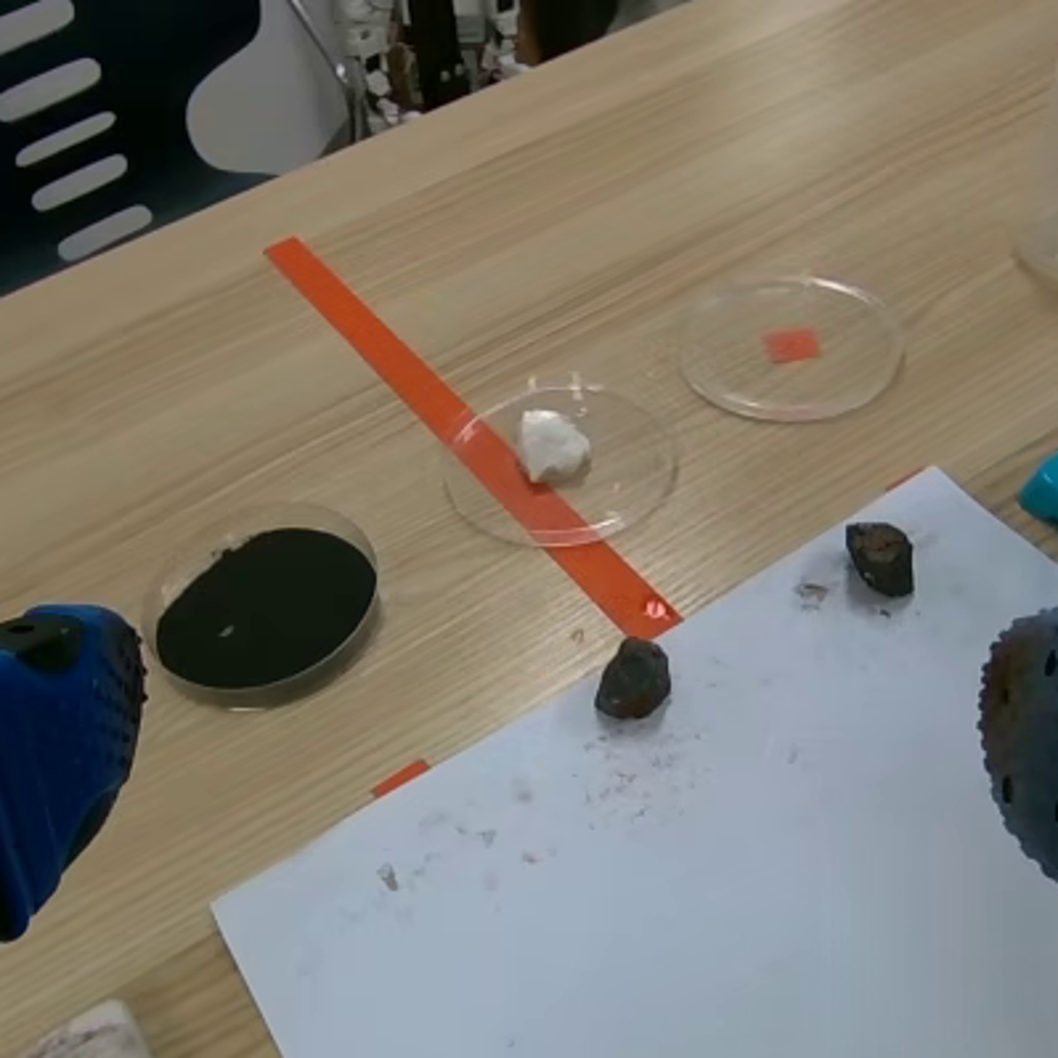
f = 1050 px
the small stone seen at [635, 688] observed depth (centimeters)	33
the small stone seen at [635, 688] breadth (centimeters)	2
